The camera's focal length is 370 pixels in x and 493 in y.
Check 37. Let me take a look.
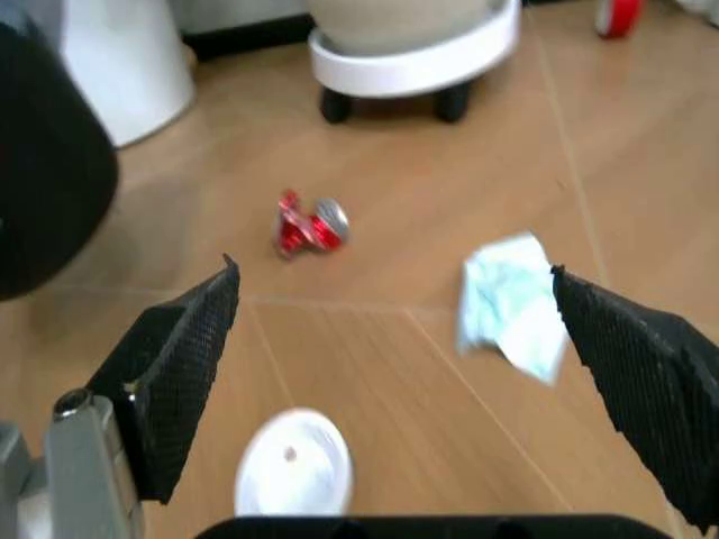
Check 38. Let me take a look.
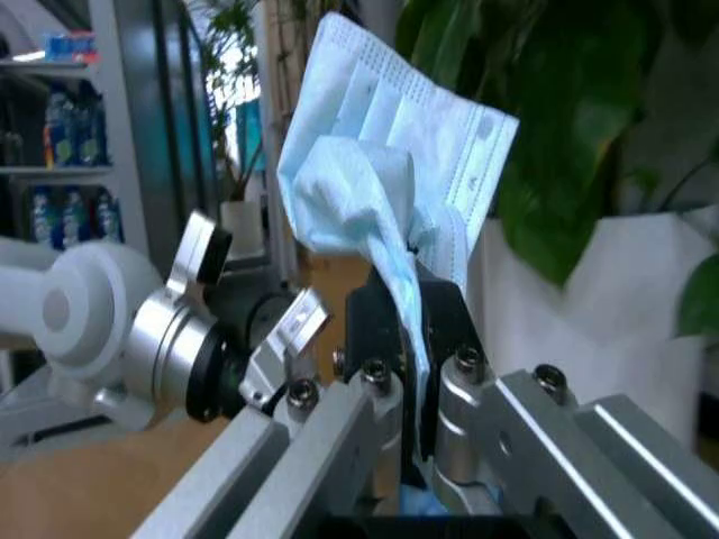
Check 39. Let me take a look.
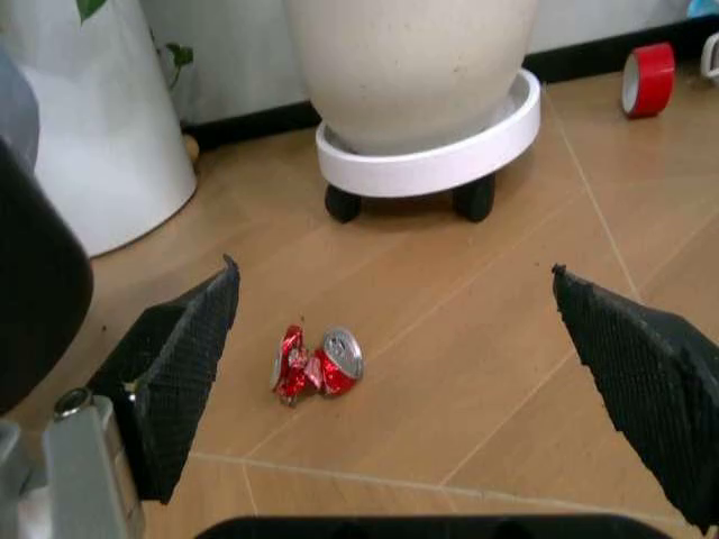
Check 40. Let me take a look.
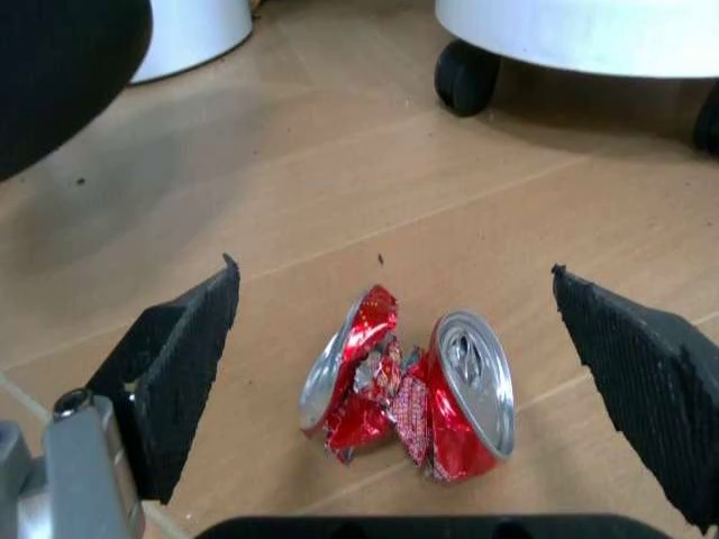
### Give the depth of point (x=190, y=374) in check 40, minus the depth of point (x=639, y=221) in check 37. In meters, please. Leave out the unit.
-0.333

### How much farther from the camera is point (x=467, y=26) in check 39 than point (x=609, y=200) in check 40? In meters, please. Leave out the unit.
0.164

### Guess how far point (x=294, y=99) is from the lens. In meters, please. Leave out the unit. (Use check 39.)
1.107

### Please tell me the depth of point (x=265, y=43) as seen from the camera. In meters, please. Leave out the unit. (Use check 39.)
1.065

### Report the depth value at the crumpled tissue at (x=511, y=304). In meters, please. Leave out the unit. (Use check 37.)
0.368

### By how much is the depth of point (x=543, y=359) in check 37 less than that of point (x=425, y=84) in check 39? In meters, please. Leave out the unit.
0.144

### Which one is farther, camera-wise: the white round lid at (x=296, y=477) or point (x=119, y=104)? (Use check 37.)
point (x=119, y=104)

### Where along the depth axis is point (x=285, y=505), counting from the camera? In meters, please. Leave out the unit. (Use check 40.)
0.176

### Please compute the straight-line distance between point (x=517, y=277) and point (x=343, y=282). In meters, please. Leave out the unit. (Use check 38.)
0.602

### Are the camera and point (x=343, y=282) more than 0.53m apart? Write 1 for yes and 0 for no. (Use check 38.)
1

